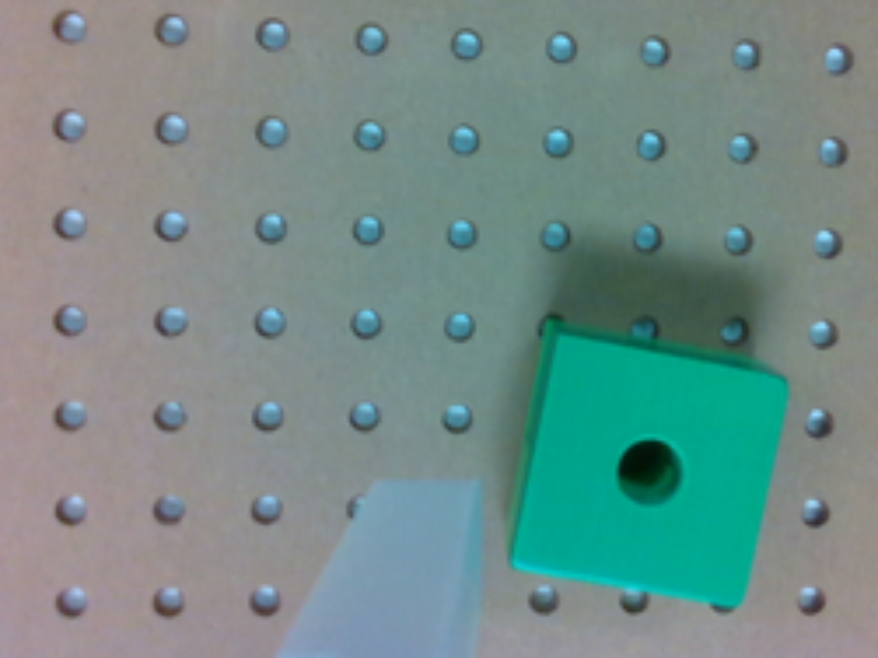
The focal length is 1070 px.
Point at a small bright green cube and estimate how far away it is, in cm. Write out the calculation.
Pixel: (648, 439)
Edges: (624, 585), (669, 344)
Span in pixels = √((669 - 624)² + (585 - 344)²) = 245 px
Physical span ≈ 6.1 cm
Depth = focal length · physical span / span in pixels = 1070 · 6.1 / 245 = 26.6 cm
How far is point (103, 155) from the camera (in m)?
0.28
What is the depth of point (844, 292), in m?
0.30
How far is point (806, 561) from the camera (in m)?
0.30
